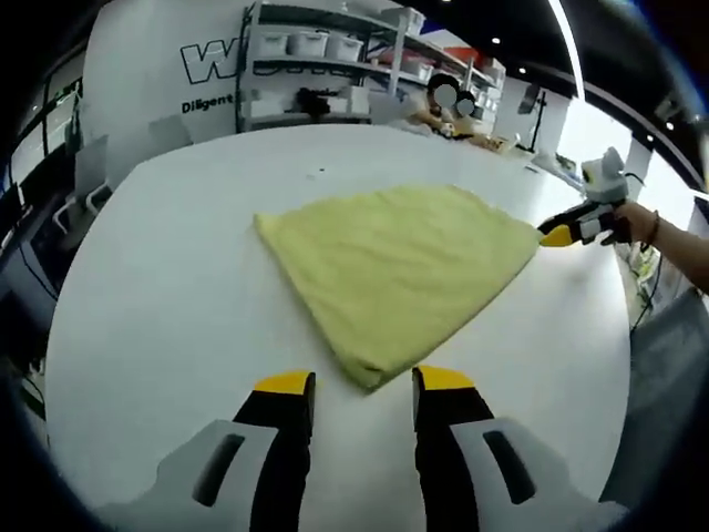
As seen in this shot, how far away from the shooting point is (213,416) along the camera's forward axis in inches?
4.42

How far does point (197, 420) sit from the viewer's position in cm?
10.7

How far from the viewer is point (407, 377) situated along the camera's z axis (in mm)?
149

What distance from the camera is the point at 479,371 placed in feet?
0.492

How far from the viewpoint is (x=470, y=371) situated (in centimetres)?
15.1
